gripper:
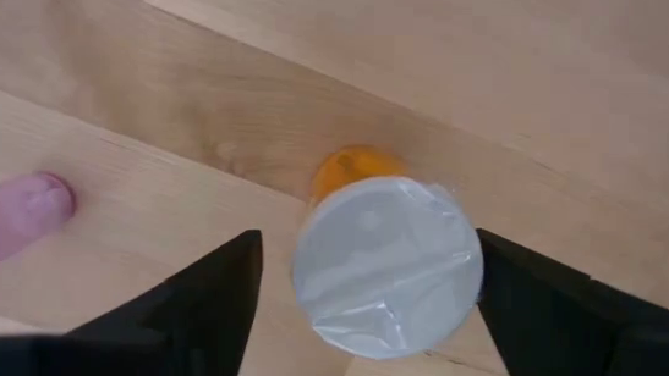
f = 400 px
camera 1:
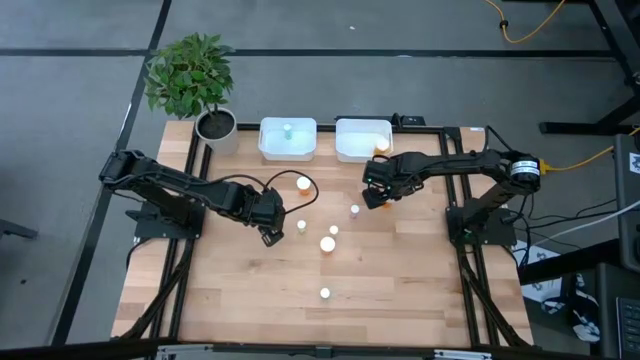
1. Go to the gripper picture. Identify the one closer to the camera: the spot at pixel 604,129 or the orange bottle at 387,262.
The orange bottle at 387,262.
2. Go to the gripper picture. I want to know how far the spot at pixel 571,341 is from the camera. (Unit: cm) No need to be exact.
About 7 centimeters.
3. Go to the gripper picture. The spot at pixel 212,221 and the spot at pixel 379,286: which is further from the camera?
The spot at pixel 212,221.
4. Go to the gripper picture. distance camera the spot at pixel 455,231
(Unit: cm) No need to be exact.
About 9 centimeters.
